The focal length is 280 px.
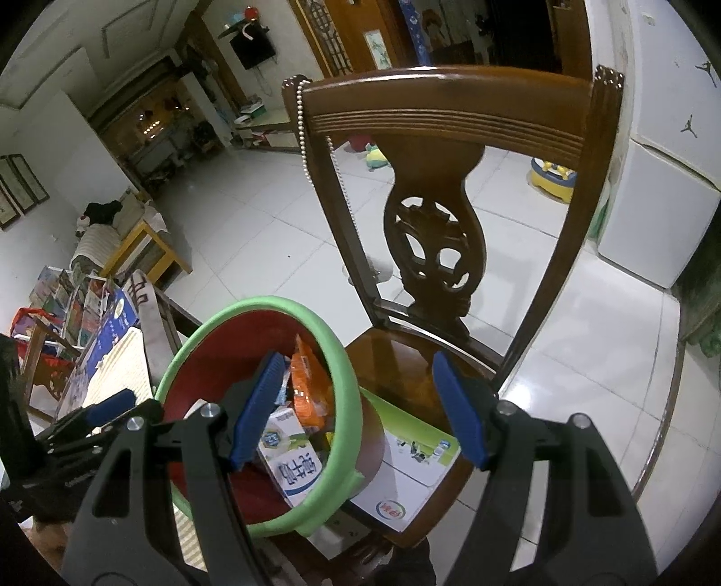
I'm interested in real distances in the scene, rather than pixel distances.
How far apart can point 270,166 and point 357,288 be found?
2.51m

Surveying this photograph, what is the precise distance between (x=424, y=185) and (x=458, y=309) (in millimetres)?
217

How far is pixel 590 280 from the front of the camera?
2.941 ft

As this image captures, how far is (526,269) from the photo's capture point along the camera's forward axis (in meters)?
1.06

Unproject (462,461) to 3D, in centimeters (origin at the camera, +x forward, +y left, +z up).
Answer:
(32.7, -15.2, -26.2)

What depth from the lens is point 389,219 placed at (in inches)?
15.88

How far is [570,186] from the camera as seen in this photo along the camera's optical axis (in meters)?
1.06

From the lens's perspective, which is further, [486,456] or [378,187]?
[378,187]

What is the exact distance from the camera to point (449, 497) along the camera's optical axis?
299mm

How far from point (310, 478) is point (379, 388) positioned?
0.32m

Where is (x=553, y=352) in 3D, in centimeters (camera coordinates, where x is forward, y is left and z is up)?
(81.6, -71.6, -25.5)

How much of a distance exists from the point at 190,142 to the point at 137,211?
2565mm

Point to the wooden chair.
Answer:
(451, 253)

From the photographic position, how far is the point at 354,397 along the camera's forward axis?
19.6 cm

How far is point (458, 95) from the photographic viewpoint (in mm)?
207

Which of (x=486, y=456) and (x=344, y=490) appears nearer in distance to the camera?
(x=486, y=456)

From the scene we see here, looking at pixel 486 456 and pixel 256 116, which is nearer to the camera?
pixel 486 456

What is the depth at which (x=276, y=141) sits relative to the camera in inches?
103.02
